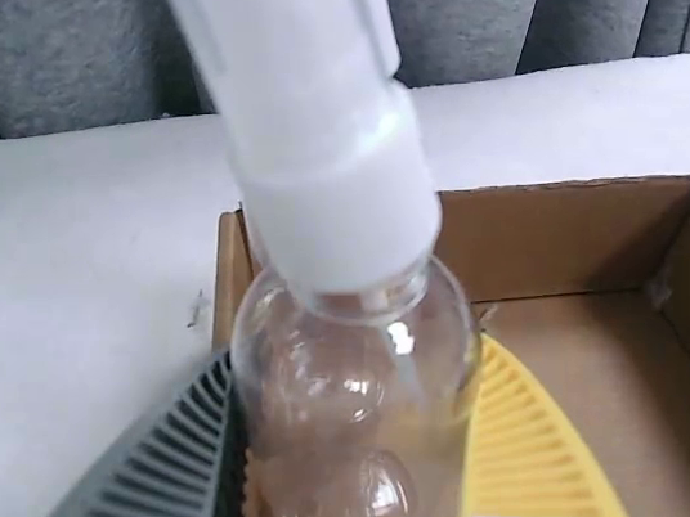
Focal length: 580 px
Q: In this picture, how far from the camera is the point at (x=23, y=120) (millimetres)?
A: Estimated at 348 millimetres.
Q: Is the point at (x=662, y=156) more in the foreground than the point at (x=485, y=44)? Return a boolean.
A: true
Q: Which is closer: the point at (x=54, y=337), the point at (x=555, y=40)?
A: The point at (x=54, y=337) is closest.
Q: I'd like the distance from the camera to the point at (x=510, y=93). Answer in millimetres.
A: Looks like 372 millimetres.
Q: how far the point at (x=510, y=93) from the point at (x=662, y=156)
Answer in millimetres.
A: That's roughly 98 millimetres.
Q: The point at (x=488, y=165) — depth (millimetres)?
A: Around 309 millimetres.
